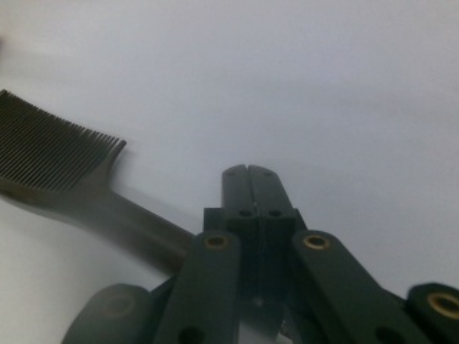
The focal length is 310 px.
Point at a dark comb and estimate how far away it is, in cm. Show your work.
Position in the image: (40, 159)
Edges: (60, 213), (98, 132)
Size in pixels = sqrt((98 - 60)^2 + (213 - 132)^2) = 89 px
Real size ≈ 4.6 cm
Distance = focal length * real size / size in pixels = 310 * 4.6 / 89 = 16.0 cm
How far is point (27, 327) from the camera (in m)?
0.127
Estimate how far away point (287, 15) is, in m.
0.200
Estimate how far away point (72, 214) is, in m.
0.146
